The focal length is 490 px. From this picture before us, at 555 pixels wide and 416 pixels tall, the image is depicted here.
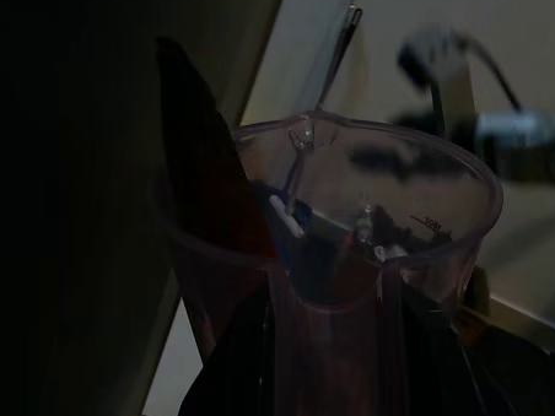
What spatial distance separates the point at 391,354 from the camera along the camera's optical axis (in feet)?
0.29

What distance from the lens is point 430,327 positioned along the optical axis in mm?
81

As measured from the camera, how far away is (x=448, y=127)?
0.39 meters

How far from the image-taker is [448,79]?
0.39m

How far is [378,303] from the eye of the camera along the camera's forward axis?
0.302ft

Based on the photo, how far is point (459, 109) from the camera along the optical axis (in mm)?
394

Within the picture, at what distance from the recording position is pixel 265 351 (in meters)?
0.08

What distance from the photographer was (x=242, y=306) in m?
0.09

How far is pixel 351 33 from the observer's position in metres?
1.04

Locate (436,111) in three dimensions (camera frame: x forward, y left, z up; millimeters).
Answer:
(391, -127, 77)
